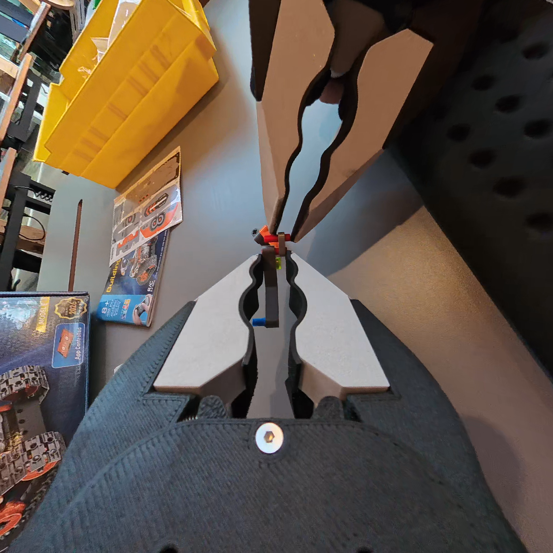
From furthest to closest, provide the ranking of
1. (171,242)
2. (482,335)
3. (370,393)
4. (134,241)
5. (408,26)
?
1. (134,241)
2. (171,242)
3. (482,335)
4. (408,26)
5. (370,393)

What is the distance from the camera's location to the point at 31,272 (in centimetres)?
216.0

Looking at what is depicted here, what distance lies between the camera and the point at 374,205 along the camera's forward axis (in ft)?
0.547

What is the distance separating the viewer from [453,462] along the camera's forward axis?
4.9 centimetres

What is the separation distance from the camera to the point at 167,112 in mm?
332

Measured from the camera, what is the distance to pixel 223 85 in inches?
12.26

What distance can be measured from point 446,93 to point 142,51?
1.063 ft

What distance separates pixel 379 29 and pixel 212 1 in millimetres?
478

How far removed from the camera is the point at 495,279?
11.4 centimetres

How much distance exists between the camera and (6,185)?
4.663 ft

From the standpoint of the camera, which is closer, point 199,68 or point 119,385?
point 119,385

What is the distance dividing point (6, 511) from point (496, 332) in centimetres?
38.3

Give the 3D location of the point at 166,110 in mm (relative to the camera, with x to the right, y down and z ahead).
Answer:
(-156, -235, 329)

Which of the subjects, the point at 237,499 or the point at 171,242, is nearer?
the point at 237,499

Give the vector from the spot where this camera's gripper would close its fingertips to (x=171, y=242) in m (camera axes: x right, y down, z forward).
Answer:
(-0.129, -0.027, 0.132)

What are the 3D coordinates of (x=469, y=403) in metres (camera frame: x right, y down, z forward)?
(0.097, 0.064, 0.117)

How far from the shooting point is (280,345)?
178 mm

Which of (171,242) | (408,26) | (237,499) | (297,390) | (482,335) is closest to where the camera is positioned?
(237,499)

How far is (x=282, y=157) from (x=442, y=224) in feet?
0.334

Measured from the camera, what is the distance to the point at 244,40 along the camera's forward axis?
0.312 metres

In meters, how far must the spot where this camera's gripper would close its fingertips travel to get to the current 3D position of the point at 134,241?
0.267

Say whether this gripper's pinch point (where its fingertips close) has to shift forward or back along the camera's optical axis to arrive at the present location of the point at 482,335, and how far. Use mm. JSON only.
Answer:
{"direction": "back", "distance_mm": 32}

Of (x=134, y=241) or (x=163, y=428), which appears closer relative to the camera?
(x=163, y=428)

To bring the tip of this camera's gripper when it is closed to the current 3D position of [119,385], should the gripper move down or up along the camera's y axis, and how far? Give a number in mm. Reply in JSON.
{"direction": "down", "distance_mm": 45}

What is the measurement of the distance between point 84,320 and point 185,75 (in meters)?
0.339

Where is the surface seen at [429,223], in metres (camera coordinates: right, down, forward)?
(0.097, -0.033, 0.146)

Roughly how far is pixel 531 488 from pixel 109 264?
461 millimetres
